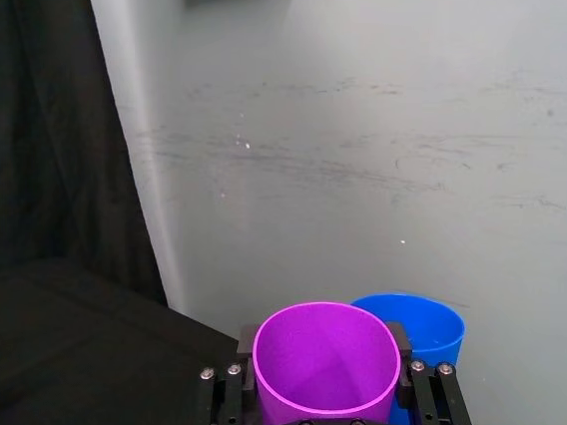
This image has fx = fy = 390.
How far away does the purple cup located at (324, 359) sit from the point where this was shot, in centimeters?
16.8 cm
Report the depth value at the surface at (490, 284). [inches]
22.4 in
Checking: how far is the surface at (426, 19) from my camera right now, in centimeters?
51.4 cm
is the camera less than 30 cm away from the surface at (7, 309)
No
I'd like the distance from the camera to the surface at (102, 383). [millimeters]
429 mm
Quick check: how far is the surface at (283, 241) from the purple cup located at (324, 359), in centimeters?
62.8 cm
